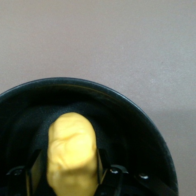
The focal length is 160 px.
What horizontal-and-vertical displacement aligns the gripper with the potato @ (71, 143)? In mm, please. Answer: right: 3 mm; up: 24 mm
